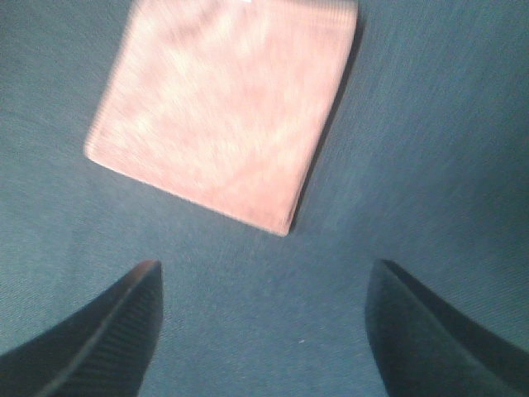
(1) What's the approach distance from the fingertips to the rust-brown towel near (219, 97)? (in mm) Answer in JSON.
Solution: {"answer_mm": 215}
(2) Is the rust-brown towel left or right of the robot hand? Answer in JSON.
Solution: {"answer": "left"}
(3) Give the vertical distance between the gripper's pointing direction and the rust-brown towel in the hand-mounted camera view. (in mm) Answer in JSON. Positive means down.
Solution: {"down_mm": -22}
